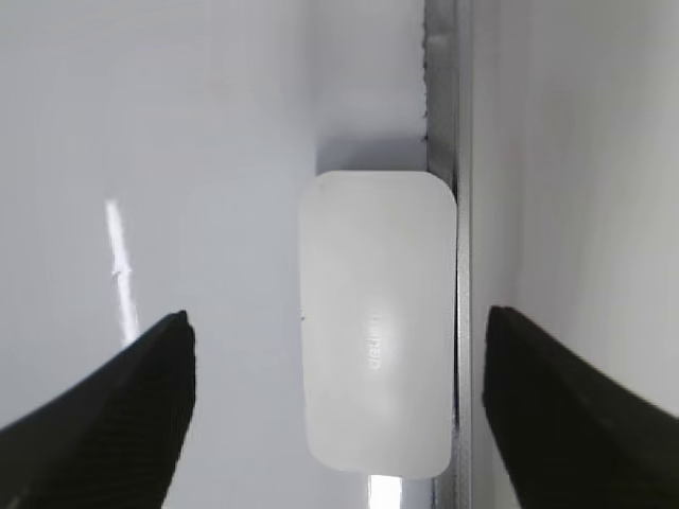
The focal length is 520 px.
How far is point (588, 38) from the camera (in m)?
0.199
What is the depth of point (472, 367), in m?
0.239
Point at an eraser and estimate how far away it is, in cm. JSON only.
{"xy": [377, 317], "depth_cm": 21.5}
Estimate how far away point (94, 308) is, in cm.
26.4
